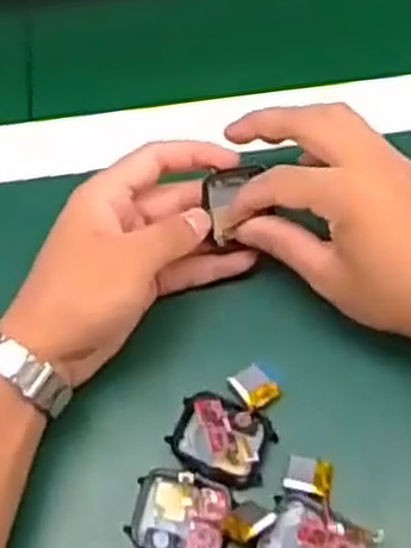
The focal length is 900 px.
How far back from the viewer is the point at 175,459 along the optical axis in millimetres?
449

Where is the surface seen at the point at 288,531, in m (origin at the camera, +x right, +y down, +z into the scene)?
(0.038, 0.117, 0.435)

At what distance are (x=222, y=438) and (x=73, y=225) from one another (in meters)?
0.123

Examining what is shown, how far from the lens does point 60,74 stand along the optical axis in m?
0.607

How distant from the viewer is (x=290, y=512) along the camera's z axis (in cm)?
43.9

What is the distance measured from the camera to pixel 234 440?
44.2 centimetres

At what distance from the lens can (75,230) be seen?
432 millimetres

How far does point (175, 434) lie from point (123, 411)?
30 mm

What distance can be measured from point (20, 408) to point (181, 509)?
9.0cm

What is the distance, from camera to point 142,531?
435 millimetres

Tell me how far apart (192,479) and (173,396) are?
4.3 centimetres

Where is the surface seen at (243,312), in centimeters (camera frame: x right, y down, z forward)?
(2.0, 2.0, 48.1)

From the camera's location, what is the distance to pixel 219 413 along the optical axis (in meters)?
0.450

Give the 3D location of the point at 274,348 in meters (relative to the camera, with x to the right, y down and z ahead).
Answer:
(0.035, 0.037, 0.472)

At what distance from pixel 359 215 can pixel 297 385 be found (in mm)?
101

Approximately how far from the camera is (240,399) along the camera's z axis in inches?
18.03

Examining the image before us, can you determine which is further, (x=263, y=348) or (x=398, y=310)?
(x=263, y=348)

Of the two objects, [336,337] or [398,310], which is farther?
[336,337]

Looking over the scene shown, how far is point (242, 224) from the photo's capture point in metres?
0.460

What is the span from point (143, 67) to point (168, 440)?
0.287 metres
